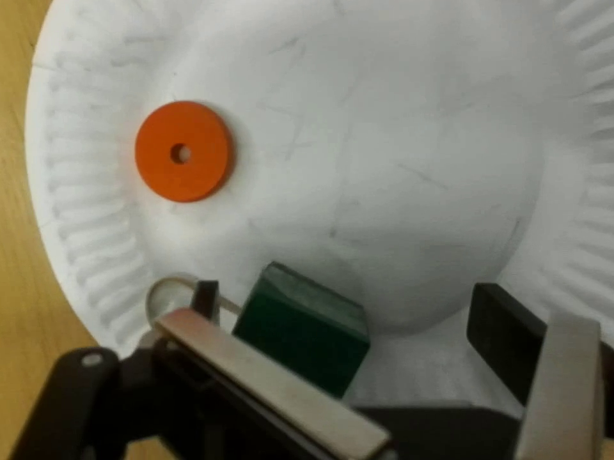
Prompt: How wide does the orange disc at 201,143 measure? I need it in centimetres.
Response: 4.0 centimetres

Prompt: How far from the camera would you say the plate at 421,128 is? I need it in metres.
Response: 0.172 metres

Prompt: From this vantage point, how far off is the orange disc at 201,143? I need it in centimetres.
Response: 18.0 centimetres

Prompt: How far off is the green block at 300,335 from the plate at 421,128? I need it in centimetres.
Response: 8.8 centimetres

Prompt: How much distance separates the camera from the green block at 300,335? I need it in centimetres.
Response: 15.1 centimetres

